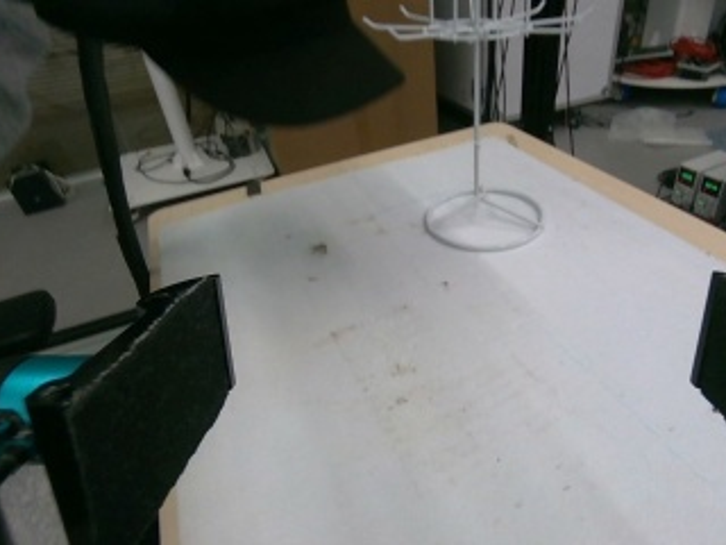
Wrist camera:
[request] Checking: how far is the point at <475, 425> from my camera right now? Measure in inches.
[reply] About 13.4 in.
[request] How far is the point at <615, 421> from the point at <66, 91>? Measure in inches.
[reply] I get 112.0 in.
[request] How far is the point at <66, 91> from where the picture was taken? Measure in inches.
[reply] About 97.7 in.
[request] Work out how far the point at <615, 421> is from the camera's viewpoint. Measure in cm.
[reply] 32.4 cm, roughly.
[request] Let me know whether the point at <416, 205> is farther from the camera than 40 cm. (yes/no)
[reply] Yes.
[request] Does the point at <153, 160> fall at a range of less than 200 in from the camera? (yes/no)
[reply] Yes.
